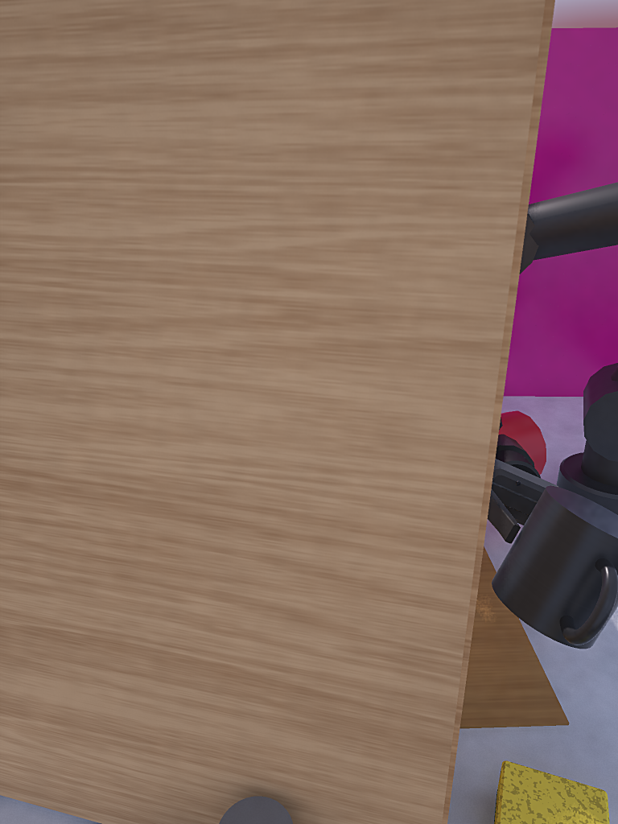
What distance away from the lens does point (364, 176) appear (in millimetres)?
223

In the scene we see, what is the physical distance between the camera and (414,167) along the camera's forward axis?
21.8cm

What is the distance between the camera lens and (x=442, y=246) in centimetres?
22.6

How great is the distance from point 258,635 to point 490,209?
9.26 inches

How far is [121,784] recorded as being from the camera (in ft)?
1.349

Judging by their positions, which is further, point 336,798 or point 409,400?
point 336,798

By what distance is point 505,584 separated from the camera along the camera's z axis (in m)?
0.476

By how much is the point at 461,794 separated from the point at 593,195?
65.4 centimetres

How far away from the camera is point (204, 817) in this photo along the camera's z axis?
0.402 m

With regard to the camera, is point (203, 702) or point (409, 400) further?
point (203, 702)

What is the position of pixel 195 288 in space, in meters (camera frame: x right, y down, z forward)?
(-0.047, -0.051, 0.257)

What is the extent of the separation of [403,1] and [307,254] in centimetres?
8.7

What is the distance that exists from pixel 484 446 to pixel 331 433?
0.209 ft

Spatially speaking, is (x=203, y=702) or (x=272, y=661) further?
(x=203, y=702)

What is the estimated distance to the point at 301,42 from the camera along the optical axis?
211mm

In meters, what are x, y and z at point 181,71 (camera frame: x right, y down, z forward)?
(-0.046, -0.123, 0.224)

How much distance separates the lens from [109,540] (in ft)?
1.069
